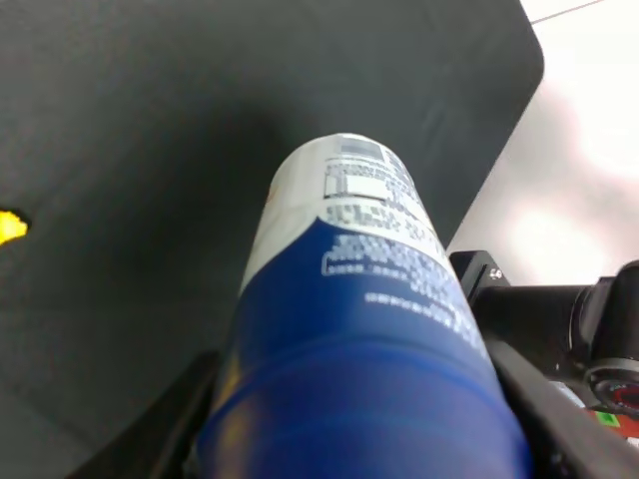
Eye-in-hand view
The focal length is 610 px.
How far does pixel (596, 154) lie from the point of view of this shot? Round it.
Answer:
I'd estimate 28 in.
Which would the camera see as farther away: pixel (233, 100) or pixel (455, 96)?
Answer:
Probably pixel (455, 96).
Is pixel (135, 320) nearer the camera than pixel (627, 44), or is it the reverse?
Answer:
Pixel (135, 320) is the nearer one.
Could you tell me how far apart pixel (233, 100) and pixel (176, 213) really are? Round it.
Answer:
3 in
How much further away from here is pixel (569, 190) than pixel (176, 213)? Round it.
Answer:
Estimated 14 in.
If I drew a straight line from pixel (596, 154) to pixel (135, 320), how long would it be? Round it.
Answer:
About 23 in apart.
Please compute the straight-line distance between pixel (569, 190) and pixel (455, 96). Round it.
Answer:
My estimate is 9 in.
